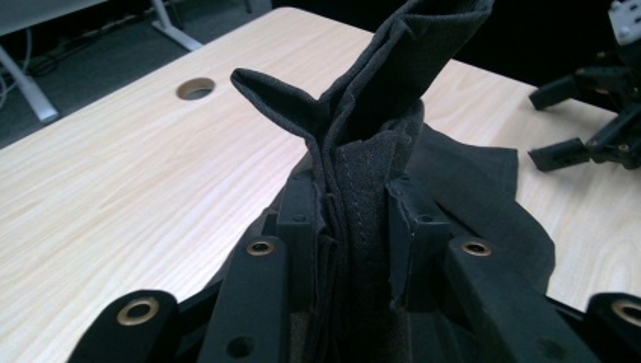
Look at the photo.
The distance from the camera to point (x=247, y=114) is 15.1 inches.
In this image, point (x=247, y=47) is behind point (x=268, y=271) by roughly 16.5 inches.
Point (x=507, y=206) and point (x=32, y=105) differ in depth, and the closer of them is point (x=507, y=206).
Measured in 3D, the distance from point (x=32, y=105) to point (x=153, y=286) is 68.8 inches.
The depth of point (x=62, y=138) is 14.7 inches.
Looking through the camera, point (x=153, y=286) is about 9.9 inches away.
Straight-line distance, point (x=507, y=206) to point (x=247, y=114): 11.2 inches.
The real-world distance between point (x=247, y=47) and point (x=268, y=271) is approximately 19.0 inches.
